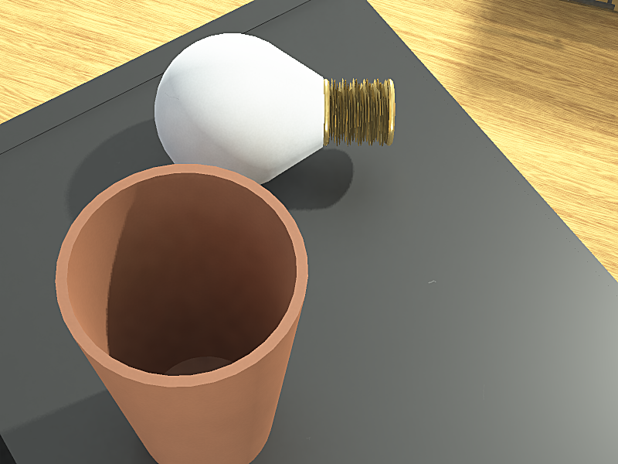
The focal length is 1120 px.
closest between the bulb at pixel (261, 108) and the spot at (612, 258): The bulb at pixel (261, 108)
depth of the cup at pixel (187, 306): 369 mm
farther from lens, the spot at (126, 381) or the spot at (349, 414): The spot at (349, 414)
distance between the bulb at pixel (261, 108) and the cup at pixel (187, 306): 76 mm
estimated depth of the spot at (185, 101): 396 mm
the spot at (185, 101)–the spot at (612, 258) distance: 1555 mm
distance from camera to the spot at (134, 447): 385 mm
